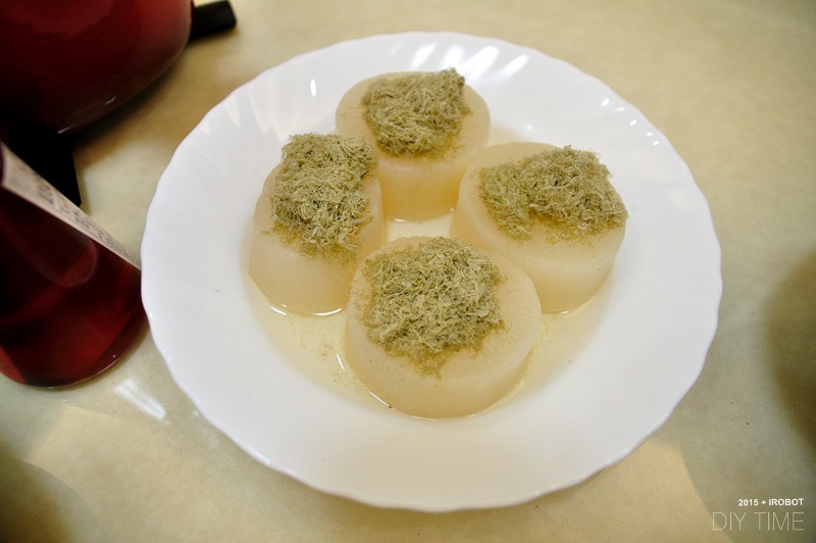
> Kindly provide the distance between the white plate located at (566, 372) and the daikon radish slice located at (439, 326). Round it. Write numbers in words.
five centimetres
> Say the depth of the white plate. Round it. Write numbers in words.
twenty-four centimetres
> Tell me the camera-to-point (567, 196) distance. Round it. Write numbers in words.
twenty-six centimetres
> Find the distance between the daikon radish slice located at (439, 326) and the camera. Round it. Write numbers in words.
twenty-three centimetres
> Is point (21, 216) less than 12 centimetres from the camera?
no
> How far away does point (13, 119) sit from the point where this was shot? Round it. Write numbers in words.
twenty-seven centimetres
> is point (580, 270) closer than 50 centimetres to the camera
yes
